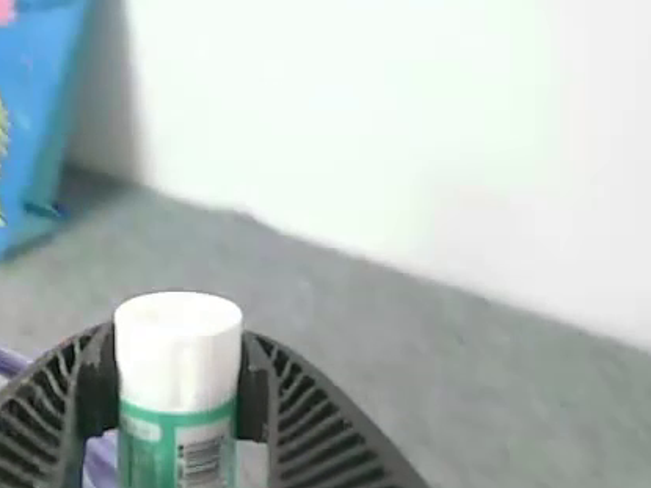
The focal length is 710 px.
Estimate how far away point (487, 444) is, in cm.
40.2
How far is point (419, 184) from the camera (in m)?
0.50
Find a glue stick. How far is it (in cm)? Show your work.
Pixel: (174, 336)
Edges: (120, 439), (234, 439)
Apparent size = 234 − 120 = 114 px
Actual size ≈ 1.9 cm
Depth = focal length × actual size / apparent size = 710 × 1.9 / 114 = 11.8 cm
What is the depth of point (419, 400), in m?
0.43
